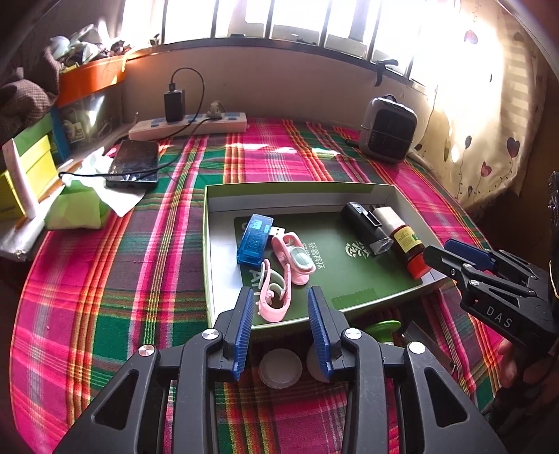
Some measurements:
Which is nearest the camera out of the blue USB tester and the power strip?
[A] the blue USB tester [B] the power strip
[A]
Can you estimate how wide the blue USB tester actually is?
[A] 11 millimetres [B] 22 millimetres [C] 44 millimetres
[B]
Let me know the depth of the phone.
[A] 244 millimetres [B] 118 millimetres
[A]
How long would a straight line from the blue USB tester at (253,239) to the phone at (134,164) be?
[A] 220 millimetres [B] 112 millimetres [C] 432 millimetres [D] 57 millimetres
[A]
